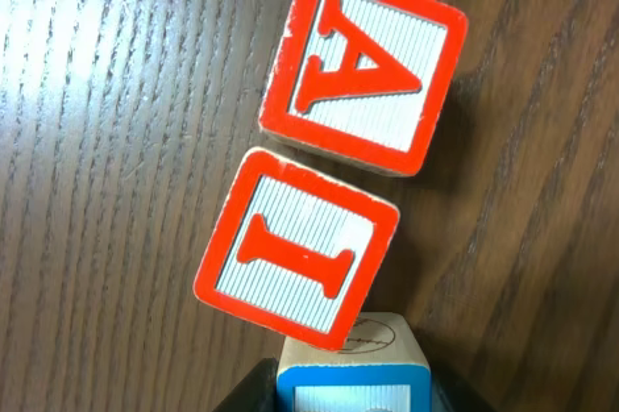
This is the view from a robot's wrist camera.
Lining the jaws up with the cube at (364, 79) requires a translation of 0.1 inches to the right and 2.6 inches up.
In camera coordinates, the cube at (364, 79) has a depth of 2.9 inches.
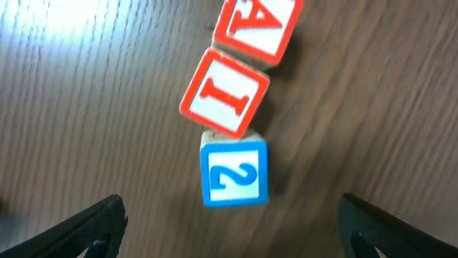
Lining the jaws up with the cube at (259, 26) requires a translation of 0.5 inches to the right and 2.7 inches up.
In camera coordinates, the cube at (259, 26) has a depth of 3.7 inches.
